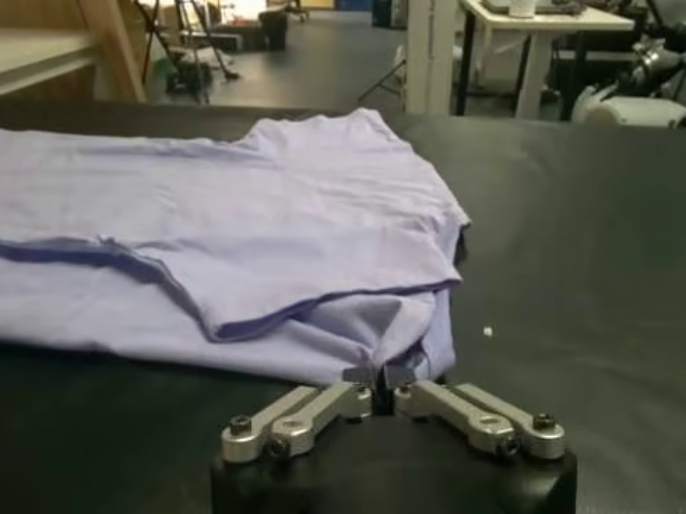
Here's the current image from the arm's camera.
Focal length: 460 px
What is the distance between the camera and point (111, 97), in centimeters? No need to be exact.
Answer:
About 124 centimeters.
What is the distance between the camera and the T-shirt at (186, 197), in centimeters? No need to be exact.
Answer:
About 39 centimeters.
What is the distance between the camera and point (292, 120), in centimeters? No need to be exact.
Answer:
About 56 centimeters.
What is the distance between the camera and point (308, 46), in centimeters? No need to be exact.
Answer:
About 473 centimeters.
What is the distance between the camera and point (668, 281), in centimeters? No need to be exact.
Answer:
About 30 centimeters.
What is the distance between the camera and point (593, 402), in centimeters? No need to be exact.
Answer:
About 22 centimeters.
